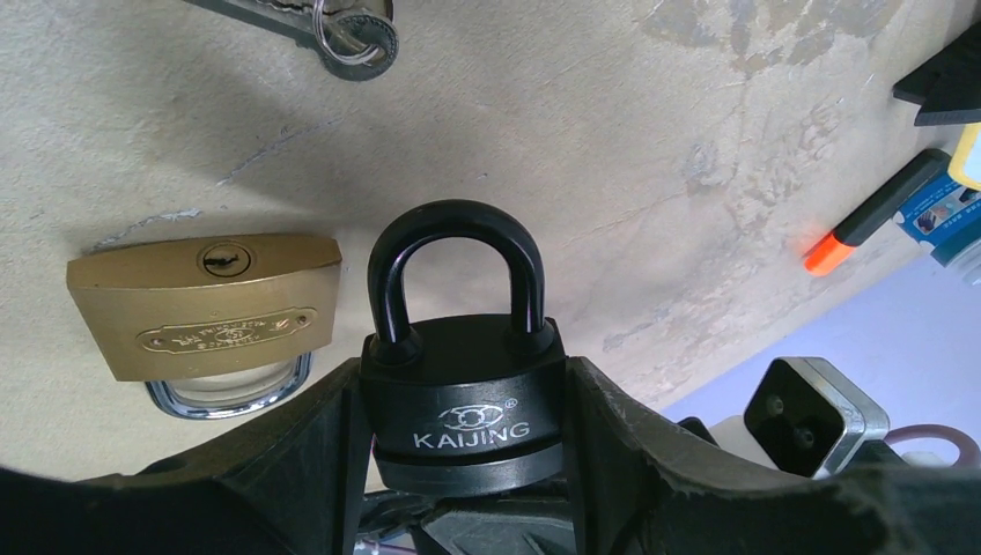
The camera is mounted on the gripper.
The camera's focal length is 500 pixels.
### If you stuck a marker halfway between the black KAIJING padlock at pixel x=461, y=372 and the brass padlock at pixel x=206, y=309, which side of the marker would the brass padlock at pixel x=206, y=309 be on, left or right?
left

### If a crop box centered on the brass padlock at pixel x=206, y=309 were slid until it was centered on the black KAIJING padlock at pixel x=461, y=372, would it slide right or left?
right

